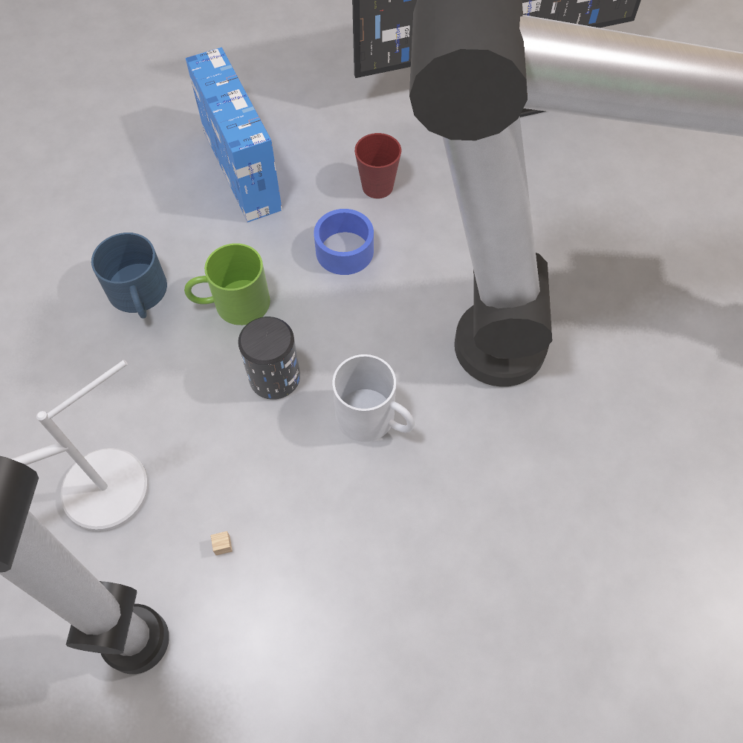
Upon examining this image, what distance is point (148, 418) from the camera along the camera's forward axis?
109.8 cm

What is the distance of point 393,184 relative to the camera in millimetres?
1278

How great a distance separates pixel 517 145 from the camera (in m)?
0.772

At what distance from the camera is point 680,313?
1.180m

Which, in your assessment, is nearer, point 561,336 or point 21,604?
point 21,604

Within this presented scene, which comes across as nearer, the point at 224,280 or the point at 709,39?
the point at 224,280

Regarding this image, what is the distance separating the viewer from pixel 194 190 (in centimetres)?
129.7

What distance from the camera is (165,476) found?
1.057 m

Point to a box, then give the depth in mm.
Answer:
[235, 134], 1143 mm

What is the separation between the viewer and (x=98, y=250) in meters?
1.148

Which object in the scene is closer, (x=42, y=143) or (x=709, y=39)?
(x=42, y=143)

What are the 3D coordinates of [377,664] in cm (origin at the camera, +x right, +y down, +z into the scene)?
(0.8, 35.3, 94.2)

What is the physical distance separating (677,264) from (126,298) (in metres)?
0.844

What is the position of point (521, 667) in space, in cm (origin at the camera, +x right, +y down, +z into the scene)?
(18.1, 35.6, 94.0)

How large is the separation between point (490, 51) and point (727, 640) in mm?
750

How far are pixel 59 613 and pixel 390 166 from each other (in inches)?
31.68

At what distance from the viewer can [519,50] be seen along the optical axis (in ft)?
2.175

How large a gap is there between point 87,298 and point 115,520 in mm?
369
